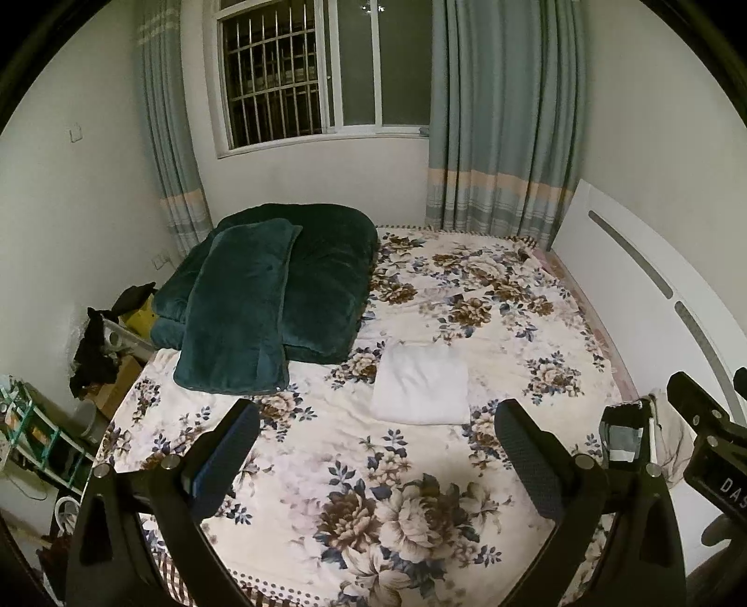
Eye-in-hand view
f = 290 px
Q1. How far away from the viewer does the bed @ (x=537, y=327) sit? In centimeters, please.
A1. 90 centimeters.

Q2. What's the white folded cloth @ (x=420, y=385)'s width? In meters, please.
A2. 0.24 meters.

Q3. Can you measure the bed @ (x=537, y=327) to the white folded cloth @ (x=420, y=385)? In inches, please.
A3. 20 inches.

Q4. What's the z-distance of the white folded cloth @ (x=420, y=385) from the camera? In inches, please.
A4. 28 inches.

